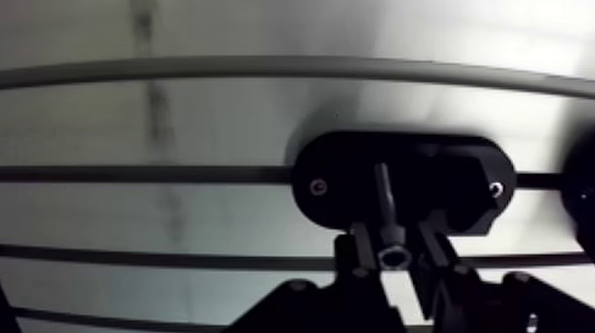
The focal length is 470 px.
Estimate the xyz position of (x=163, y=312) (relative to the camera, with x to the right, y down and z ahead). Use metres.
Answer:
(-0.077, 0.082, 0.249)

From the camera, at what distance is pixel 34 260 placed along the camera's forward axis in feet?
0.771

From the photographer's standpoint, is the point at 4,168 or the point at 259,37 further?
the point at 4,168

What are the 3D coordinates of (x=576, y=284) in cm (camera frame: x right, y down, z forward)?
(17.1, 7.0, 24.4)

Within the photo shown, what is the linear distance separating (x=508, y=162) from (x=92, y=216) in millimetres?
204

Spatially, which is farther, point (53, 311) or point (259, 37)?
point (53, 311)

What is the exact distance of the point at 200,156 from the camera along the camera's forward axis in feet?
0.678

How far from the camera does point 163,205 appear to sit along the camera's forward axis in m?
0.218

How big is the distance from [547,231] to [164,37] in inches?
8.42

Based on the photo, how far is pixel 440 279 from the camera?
13.6 cm

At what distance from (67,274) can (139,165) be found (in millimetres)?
86

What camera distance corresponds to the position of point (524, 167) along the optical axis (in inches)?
8.27

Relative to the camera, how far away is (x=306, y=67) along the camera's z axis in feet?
0.644

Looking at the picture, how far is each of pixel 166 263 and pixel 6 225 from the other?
97 mm

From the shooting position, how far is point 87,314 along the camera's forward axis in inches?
9.89

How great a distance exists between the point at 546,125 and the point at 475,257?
82 millimetres

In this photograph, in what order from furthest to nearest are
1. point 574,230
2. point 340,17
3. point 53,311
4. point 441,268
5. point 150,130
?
point 53,311, point 574,230, point 150,130, point 340,17, point 441,268

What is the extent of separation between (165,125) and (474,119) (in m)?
0.137

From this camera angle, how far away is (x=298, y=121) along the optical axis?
0.201 meters

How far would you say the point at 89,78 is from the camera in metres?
0.194

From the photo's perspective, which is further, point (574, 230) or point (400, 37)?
point (574, 230)

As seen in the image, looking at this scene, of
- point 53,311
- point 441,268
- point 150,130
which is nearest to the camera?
point 441,268

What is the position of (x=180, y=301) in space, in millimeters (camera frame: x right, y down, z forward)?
(-65, 74, 245)
